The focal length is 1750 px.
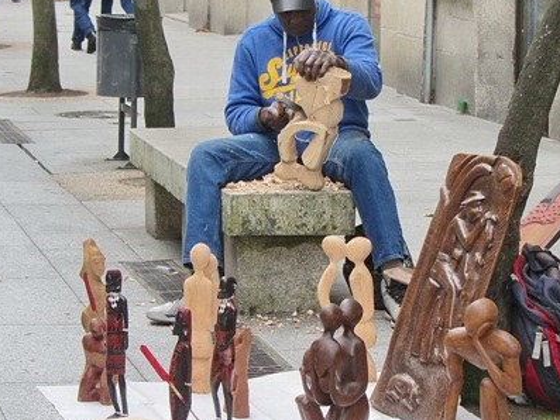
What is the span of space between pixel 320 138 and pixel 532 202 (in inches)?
142

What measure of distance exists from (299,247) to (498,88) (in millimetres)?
7063

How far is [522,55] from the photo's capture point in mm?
14261

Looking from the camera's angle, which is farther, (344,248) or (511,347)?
(344,248)

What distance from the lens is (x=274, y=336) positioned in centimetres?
747

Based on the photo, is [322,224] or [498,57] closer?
[322,224]

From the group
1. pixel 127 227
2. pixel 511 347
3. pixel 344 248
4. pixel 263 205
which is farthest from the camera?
pixel 127 227

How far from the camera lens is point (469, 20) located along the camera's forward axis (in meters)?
14.9

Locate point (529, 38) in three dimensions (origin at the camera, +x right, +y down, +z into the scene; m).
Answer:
(2.05, -1.41, 14.27)

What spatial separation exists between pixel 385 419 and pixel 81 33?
15293 millimetres

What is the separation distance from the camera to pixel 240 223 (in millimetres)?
7639

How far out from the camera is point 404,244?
7.70m

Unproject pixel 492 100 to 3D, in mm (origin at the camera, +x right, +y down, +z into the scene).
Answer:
(1785, -917, 14589)

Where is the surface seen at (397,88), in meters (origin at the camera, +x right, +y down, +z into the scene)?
(1.13, -1.18, 16.80)

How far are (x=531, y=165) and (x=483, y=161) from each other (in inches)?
20.6

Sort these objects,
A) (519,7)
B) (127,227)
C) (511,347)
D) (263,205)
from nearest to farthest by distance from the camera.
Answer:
(511,347) < (263,205) < (127,227) < (519,7)

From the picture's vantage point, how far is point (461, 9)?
15.0 m

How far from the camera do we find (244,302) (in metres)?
7.77

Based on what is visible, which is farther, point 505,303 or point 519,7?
point 519,7

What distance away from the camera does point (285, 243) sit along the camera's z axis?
25.5ft

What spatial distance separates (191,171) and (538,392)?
7.58 feet

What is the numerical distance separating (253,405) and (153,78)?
5615 millimetres

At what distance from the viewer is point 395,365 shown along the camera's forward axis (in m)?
6.14
